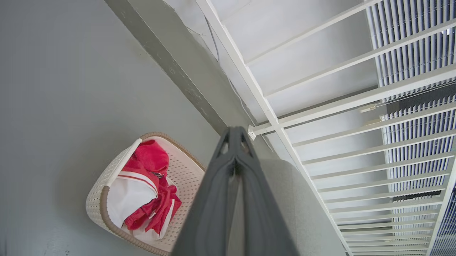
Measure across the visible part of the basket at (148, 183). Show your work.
Physical size ~ 22.6 cm
Endpoints: (122, 238), (171, 138)
Size in the image = sqrt((171 - 122)**2 + (238 - 138)**2) = 111 px
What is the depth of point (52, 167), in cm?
34.4
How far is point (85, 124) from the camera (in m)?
0.42
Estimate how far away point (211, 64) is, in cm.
91.1
